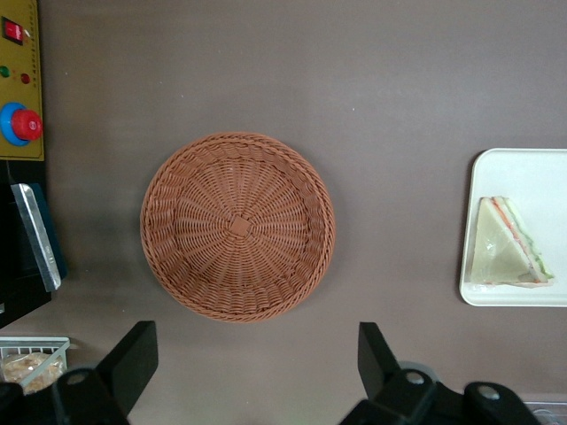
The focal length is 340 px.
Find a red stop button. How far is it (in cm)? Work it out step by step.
Pixel: (22, 124)
Edges: (26, 109), (26, 140)
Size in the image = 140 - 109 = 31 px
Physical size ≈ 4.2 cm
Depth = focal length × physical size / size in the image = 340 × 4.2 / 31 = 46.1 cm
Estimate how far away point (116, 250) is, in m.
0.578
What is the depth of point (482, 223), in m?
0.561
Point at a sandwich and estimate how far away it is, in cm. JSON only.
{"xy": [509, 243], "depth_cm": 51.2}
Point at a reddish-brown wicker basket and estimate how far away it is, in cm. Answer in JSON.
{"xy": [237, 226], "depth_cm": 55.3}
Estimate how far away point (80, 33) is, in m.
0.517
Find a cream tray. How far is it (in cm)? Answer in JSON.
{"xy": [532, 173], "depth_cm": 55.0}
